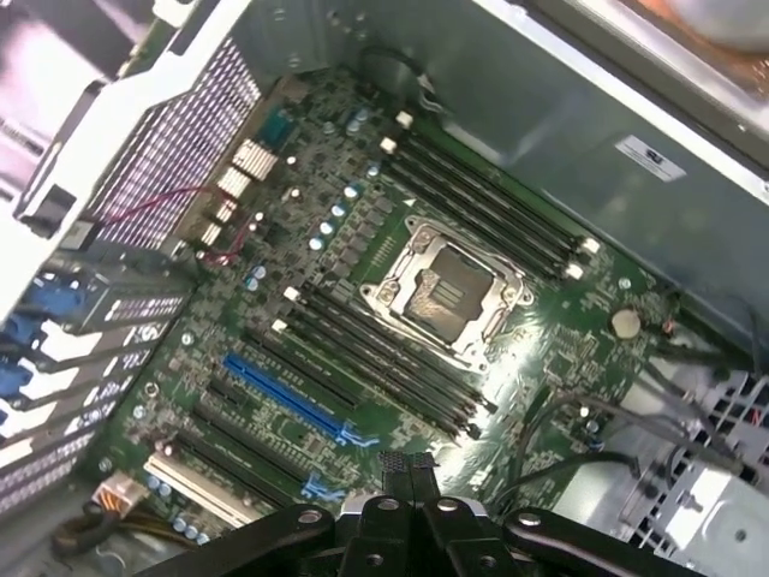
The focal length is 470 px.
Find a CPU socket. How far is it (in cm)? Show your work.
Position in the image: (447, 295)
Endpoints: (395, 261), (501, 325)
Span in pixels = sqrt((501 - 395)**2 + (325 - 261)**2) = 124 px
Real span ~ 8.4 cm
Depth = focal length * real span / span in pixels = 470 * 8.4 / 124 = 31.8 cm
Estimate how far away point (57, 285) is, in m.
0.20
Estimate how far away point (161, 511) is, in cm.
31.9
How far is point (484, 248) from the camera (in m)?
0.32
